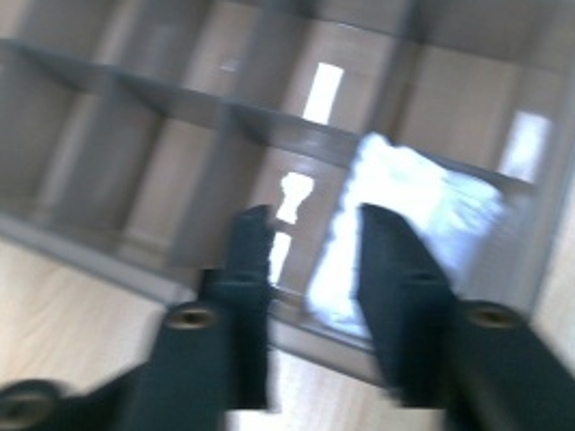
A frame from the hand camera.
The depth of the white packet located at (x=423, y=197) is 179 millimeters.
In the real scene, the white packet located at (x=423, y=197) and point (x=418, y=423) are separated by 104 millimeters, point to point.
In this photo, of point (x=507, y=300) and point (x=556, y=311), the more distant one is point (x=556, y=311).
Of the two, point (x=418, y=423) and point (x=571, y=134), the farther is point (x=418, y=423).
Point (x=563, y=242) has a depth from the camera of 214 millimeters.
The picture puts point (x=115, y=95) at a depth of 214 millimeters.
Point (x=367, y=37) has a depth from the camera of 243 millimeters.
